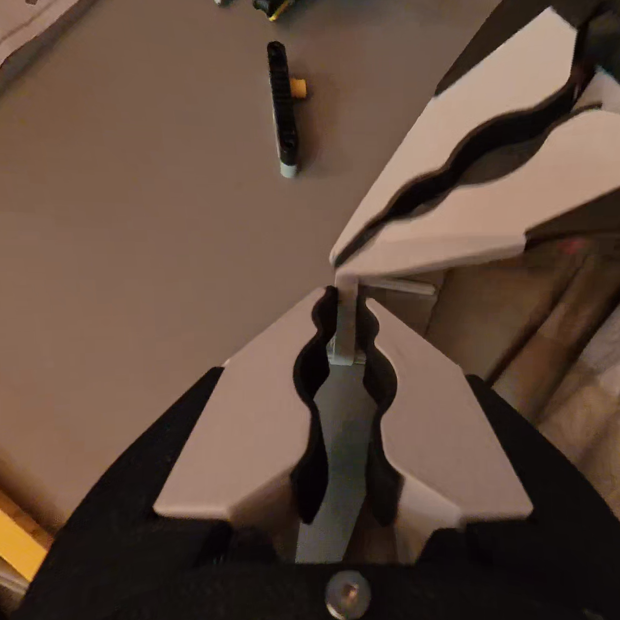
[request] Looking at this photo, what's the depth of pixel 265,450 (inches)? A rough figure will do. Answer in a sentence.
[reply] Looking through the camera, pixel 265,450 is about 3 inches away.
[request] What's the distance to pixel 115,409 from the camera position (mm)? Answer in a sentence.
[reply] Seen from the camera, pixel 115,409 lies at a depth of 137 millimeters.
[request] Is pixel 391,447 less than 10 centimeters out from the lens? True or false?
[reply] true
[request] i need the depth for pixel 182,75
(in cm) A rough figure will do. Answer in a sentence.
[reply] Pixel 182,75 is at a depth of 18 centimeters.
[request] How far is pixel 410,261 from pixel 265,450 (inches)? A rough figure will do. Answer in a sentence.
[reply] Pixel 410,261 and pixel 265,450 are 3 inches apart.
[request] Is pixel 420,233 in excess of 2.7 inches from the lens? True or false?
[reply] true
